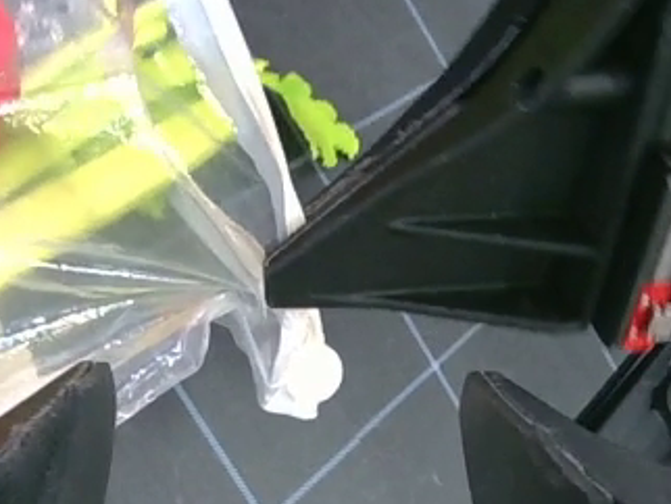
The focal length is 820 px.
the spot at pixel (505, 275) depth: 20.6 cm
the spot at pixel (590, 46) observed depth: 16.2 cm
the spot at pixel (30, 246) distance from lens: 22.5 cm
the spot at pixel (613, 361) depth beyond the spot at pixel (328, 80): 6.4 cm
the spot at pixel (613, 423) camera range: 41.7 cm
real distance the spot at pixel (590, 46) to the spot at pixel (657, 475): 9.5 cm
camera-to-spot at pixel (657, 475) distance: 9.3 cm
